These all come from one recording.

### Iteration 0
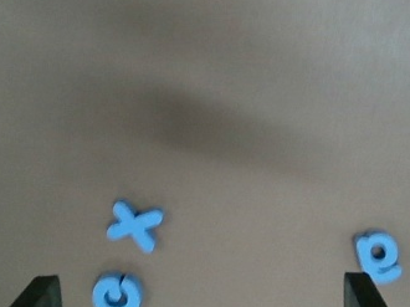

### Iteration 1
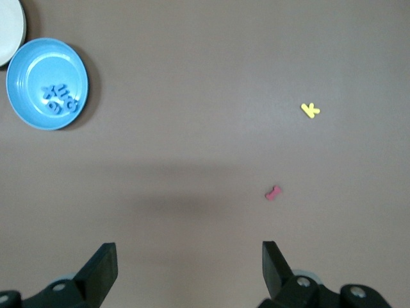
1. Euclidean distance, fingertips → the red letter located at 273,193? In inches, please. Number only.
14.9
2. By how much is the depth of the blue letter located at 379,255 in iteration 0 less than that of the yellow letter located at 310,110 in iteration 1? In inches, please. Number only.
7.4
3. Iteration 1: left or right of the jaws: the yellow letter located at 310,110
right
